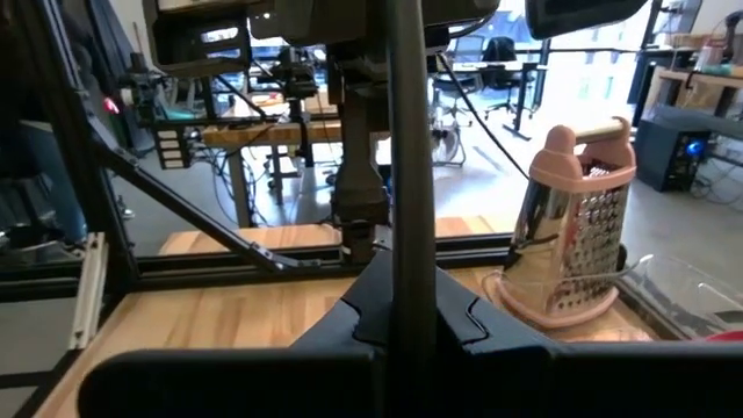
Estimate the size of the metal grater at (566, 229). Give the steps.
True span ≈ 23.8 cm
Opposite edges: (552, 326), (580, 133)
Apparent span = √((580 − 552)² + (326 − 133)²) = 195 px
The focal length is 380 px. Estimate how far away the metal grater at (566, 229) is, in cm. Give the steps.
Depth = focal length × true span ÷ apparent span = 380 × 23.8 ÷ 195 = 46.4 cm
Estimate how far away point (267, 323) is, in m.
0.51
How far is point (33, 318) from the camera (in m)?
0.53
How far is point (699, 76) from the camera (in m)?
2.84
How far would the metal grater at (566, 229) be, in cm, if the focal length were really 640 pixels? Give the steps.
Depth = focal length × true span ÷ apparent span = 640 × 23.8 ÷ 195 = 78.1 cm
